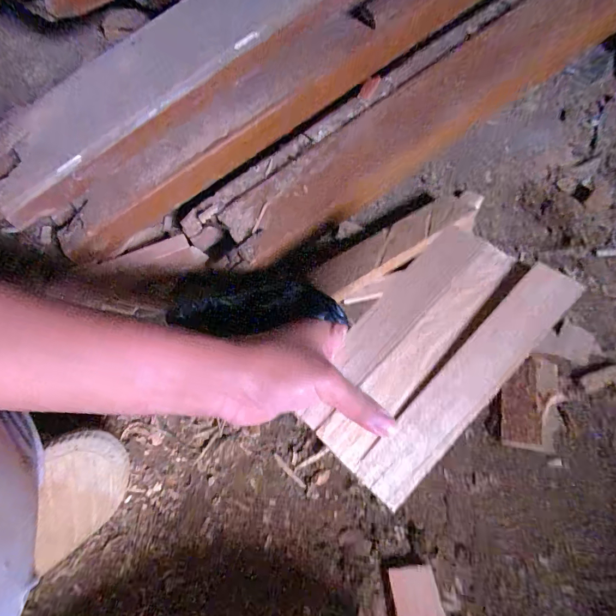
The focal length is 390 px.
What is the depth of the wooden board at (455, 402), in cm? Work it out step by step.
Edges: (560, 273), (372, 493)
Actual size ≈ 21.6 cm
Apparent size = √((560 − 372)² + (493 − 273)²) = 289 px
Depth = focal length × actual size / apparent size = 390 × 21.6 / 289 = 29.1 cm
